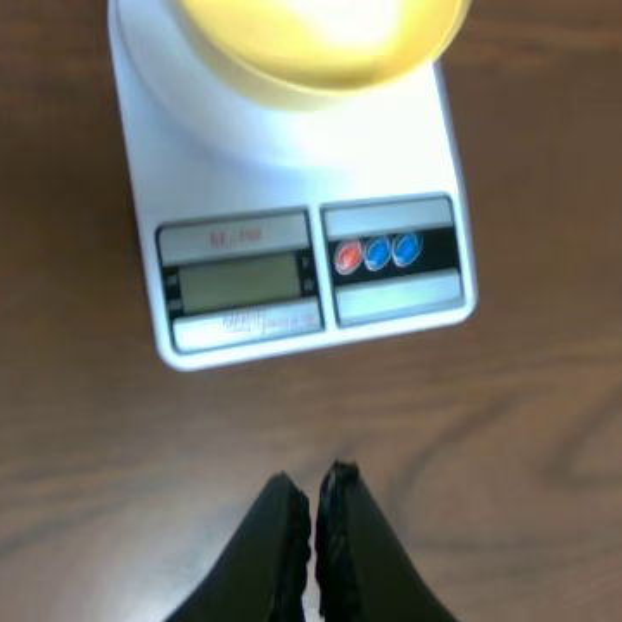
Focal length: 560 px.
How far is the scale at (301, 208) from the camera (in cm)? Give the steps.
Real size ≈ 15.2 cm
Edges: (133, 188), (453, 140)
Size in the image = √((453 - 133)² + (188 - 140)²) = 324 px
Depth = focal length × real size / size in the image = 560 × 15.2 / 324 = 26.3 cm
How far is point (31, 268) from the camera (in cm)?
24.0
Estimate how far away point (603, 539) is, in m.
0.297
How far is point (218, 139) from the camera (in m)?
0.233
